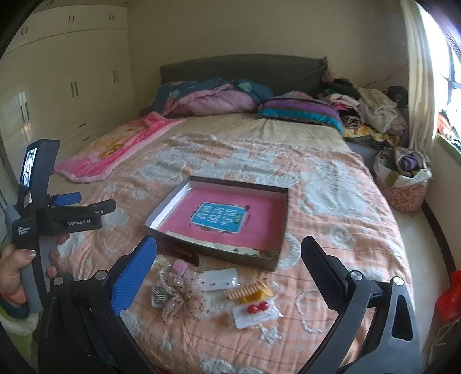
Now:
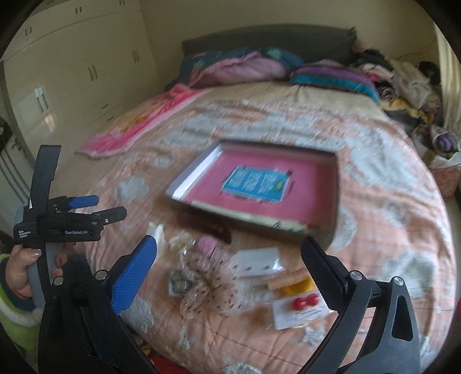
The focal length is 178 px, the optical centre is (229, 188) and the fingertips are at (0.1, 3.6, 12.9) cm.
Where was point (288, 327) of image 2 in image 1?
[247, 327]
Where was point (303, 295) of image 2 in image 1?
[256, 302]
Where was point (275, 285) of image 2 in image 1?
[235, 296]
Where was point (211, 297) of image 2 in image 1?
[185, 305]
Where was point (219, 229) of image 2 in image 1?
[189, 254]
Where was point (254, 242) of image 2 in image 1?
[217, 264]
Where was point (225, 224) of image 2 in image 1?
[194, 251]
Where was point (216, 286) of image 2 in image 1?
[189, 297]
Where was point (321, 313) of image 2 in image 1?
[271, 316]
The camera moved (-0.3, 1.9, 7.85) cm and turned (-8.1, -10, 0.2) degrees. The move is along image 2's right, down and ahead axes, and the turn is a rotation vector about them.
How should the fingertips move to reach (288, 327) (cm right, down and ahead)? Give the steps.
In image 1: (247, 327)
Lens distortion: significant, but it mostly cancels in the depth
With the camera's turn undone = (247, 327) rotated by (8.1, 10, -0.2) degrees = (277, 294)
Disparity in y = 294 - 327 = -33 px
Pixels from centre = 294 - 188 = 106 px
Depth = (focal length * move down - pixels from centre * move ahead) / disparity = (178 * 1.9 - 106 * 7.85) / (-33) = (338.2 - 832.1) / (-33) = -493.9 / (-33) = 15.0 cm
Right of the camera ≈ 7.0 cm
Down from the camera ≈ 16.3 cm
From the fingertips = (right, down, depth) - fingertips = (7.0, 16.3, 15.0) - (0.1, 3.6, 12.9) = (6.9, 12.7, 2.1) cm
Would the fingertips close on that exact spot? no
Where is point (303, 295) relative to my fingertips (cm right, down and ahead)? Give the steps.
In image 1: (256, 302)
Lens distortion: too large to triangulate
Estimated depth ≈ 17.5 cm
Right of the camera ≈ 9.1 cm
Down from the camera ≈ 13.2 cm
From the fingertips = (right, down, depth) - fingertips = (9.1, 13.2, 17.5) - (0.1, 3.6, 12.9) = (9.0, 9.6, 4.6) cm
Would the fingertips close on that exact spot? no
